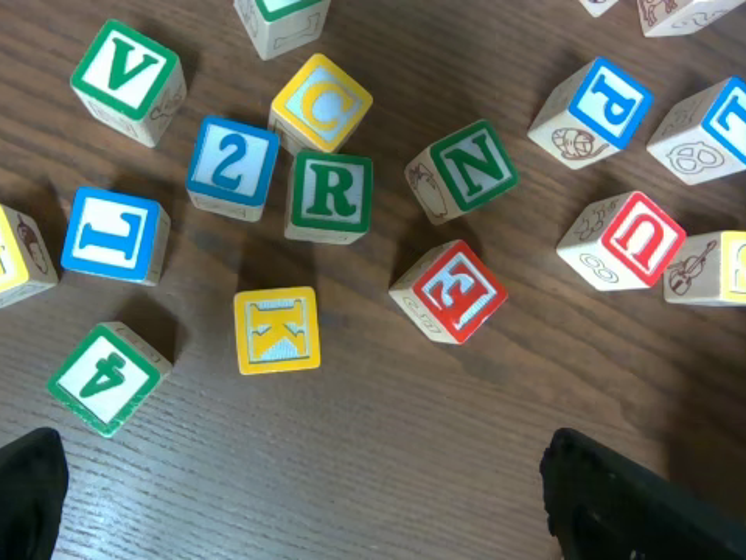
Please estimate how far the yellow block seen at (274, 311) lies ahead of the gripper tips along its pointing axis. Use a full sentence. The forward offset of the yellow block seen at (274, 311) from the gripper's fingertips along the gripper's axis is 9.1 cm.
